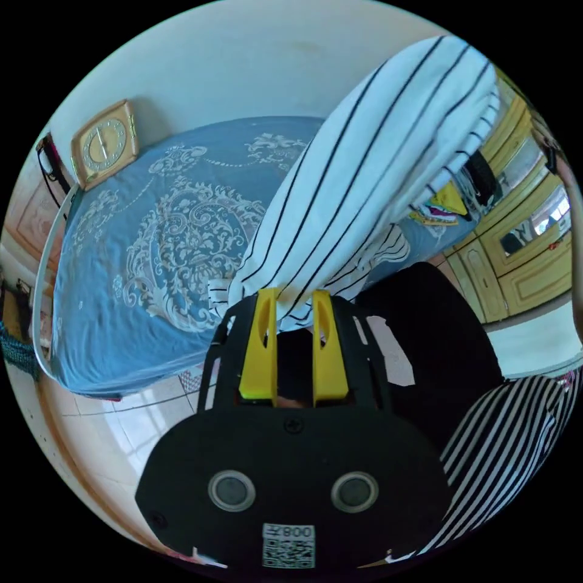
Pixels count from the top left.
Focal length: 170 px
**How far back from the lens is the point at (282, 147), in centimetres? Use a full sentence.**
The range from the camera to the point at (282, 147) is 65.9 cm.

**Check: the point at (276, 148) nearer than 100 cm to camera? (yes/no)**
yes

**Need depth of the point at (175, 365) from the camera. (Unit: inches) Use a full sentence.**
Looking through the camera, the point at (175, 365) is about 16.2 in away.

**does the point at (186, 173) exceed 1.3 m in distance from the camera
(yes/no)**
no

